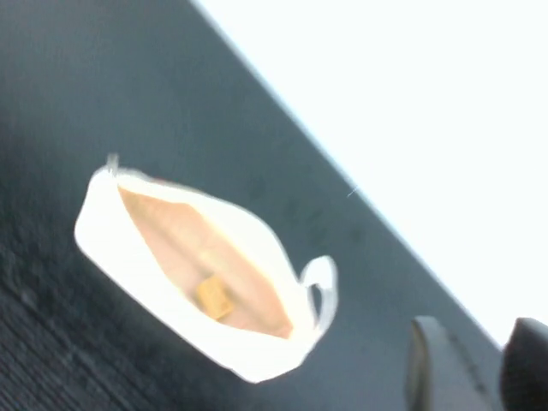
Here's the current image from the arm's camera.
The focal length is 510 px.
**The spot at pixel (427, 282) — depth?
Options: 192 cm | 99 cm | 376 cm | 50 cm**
50 cm

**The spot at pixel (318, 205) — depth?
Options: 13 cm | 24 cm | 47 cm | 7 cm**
47 cm

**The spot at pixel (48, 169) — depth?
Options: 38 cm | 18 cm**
38 cm

